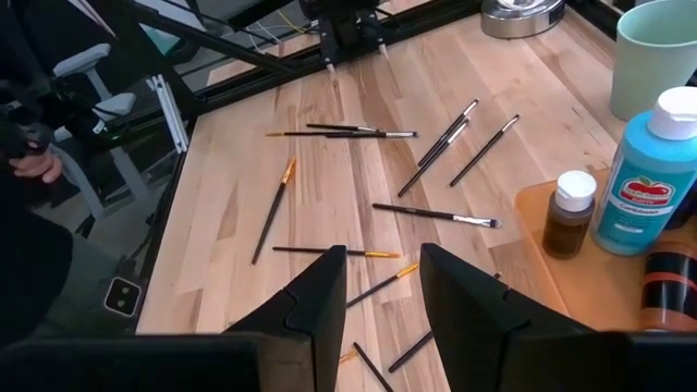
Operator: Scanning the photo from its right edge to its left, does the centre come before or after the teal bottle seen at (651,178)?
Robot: after
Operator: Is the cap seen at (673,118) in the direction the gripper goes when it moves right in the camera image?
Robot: yes
